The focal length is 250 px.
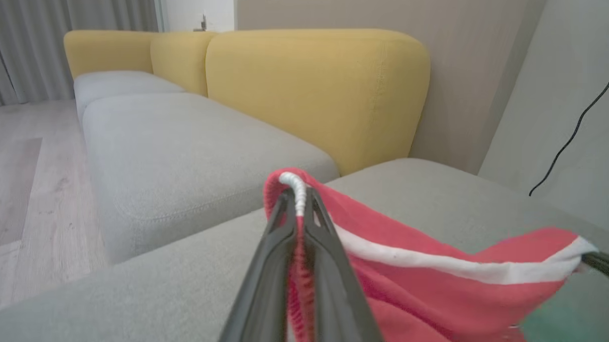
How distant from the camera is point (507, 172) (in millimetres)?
884

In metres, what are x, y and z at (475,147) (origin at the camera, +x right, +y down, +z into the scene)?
(0.546, -0.074, 0.782)

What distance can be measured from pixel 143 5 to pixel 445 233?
3.75 meters

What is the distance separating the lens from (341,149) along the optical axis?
2.513 ft

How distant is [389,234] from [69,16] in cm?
369.2

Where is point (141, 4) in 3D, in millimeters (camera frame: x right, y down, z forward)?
(-1883, -1931, 2731)

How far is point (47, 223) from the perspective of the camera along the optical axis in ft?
2.78

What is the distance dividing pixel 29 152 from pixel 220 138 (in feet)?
5.03

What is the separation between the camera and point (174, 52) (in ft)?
5.58

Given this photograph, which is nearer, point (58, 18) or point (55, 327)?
point (55, 327)

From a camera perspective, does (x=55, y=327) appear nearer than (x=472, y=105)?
Yes

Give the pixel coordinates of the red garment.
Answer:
(419,282)

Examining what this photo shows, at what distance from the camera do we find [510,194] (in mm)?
522

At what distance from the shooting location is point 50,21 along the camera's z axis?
7.434 ft

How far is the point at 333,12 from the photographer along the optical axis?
3.459ft

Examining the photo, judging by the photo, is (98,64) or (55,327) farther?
(98,64)

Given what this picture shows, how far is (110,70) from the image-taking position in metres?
2.06

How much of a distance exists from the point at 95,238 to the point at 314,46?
3.228 ft

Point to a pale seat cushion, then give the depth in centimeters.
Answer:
(178, 152), 59.8 centimeters
